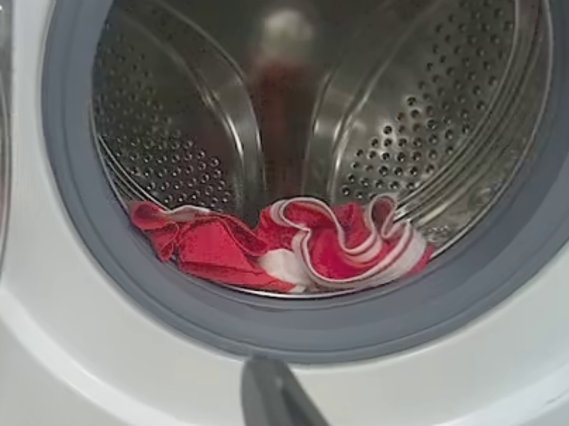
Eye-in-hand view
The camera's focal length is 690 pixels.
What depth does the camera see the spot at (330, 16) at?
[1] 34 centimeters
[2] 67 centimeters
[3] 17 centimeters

2

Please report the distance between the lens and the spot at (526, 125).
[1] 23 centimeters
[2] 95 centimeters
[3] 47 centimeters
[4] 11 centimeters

3

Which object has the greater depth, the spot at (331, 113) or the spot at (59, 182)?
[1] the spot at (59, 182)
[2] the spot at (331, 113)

2

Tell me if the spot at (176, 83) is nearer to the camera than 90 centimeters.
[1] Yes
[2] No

1

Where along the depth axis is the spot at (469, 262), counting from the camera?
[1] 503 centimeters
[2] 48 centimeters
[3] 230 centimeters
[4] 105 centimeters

2

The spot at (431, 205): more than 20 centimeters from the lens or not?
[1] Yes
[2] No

1

